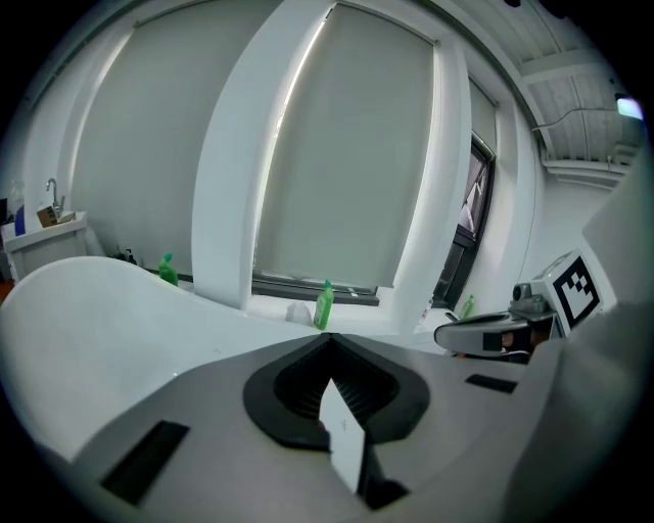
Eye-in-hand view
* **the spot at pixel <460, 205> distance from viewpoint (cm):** 54.5
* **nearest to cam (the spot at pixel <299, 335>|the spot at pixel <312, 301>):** spot at pixel <299, 335>
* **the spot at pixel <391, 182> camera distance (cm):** 65.3
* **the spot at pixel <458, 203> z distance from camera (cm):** 54.1
